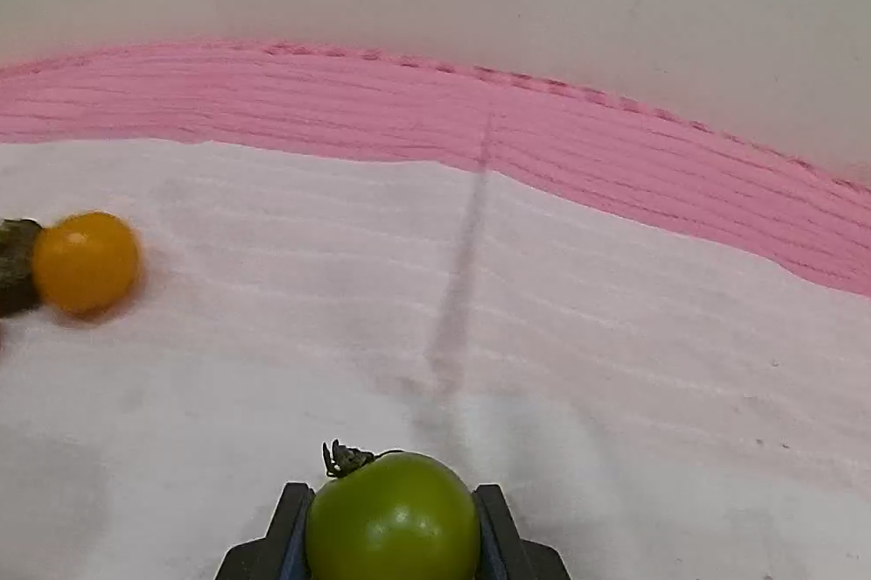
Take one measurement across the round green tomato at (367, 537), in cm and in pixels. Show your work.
Physical size ≈ 3.4 cm
Opposite edges: (305, 537), (479, 537)
Apparent size = 479 - 305 = 174 px
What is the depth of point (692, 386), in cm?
16.0
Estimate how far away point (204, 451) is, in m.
0.136
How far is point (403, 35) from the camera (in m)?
0.323
